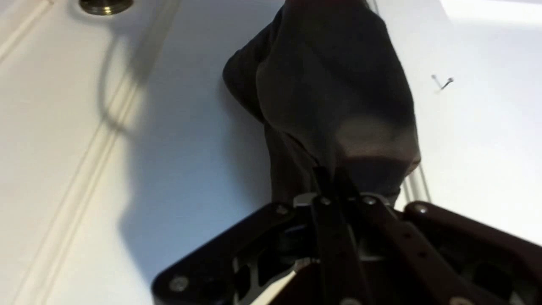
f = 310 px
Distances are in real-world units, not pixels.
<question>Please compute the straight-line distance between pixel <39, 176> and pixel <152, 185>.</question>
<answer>approximately 93 mm</answer>
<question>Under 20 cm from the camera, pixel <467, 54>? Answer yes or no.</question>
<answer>no</answer>
